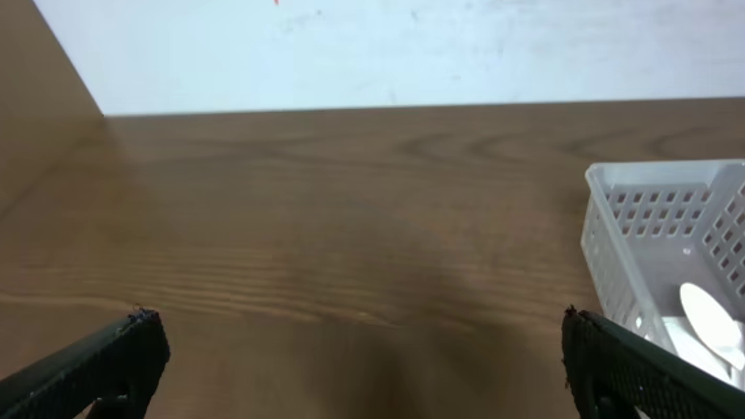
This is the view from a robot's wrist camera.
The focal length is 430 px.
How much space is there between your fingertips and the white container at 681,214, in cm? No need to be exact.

~41 centimetres

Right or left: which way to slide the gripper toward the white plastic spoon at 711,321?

right

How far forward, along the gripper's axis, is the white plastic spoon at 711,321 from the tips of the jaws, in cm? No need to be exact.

~18 centimetres

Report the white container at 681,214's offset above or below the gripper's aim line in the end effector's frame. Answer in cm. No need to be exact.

12 centimetres down

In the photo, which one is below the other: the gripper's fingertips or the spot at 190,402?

the spot at 190,402

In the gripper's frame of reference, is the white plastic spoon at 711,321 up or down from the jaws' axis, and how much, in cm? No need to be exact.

17 centimetres down

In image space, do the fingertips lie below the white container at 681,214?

yes

